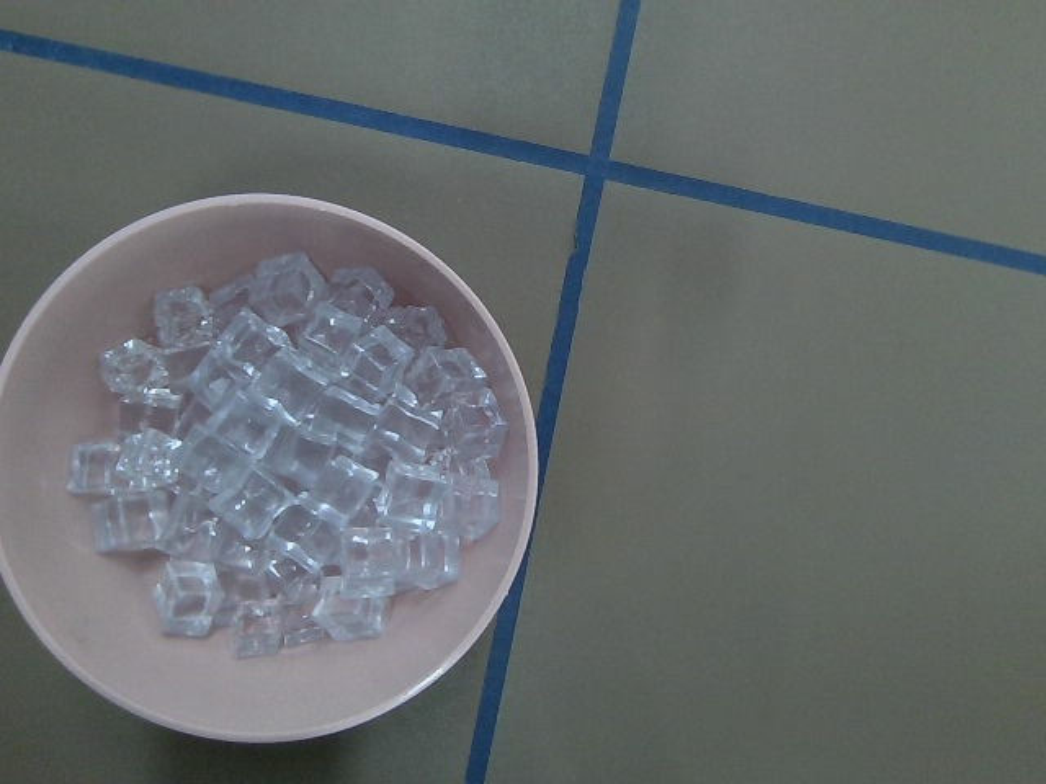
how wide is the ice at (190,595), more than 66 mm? No.
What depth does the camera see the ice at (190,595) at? Roughly 12.6 in.
